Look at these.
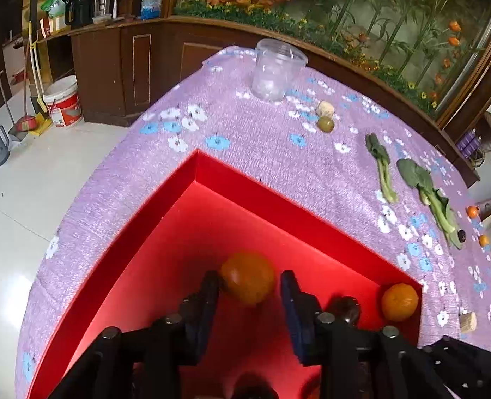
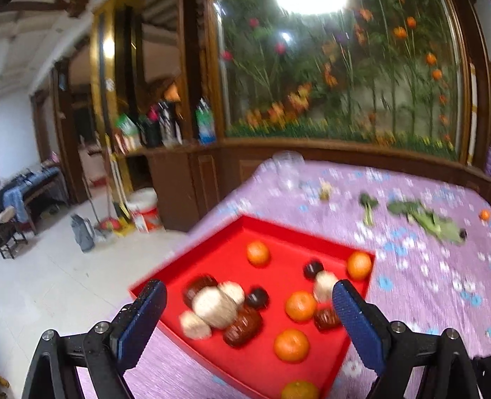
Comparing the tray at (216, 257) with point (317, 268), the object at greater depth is the tray at (216, 257).
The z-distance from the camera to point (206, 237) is 0.318m.
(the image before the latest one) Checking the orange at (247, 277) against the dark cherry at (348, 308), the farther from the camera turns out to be the dark cherry.
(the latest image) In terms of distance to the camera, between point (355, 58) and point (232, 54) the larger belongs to point (232, 54).
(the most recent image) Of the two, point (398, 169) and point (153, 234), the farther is point (153, 234).
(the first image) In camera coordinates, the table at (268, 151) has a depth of 0.235m.
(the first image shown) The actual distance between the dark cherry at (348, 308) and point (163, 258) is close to 0.133m.
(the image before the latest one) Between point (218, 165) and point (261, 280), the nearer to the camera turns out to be point (261, 280).
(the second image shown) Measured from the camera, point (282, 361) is 0.162m away.
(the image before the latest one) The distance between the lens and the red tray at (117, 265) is 0.109m.
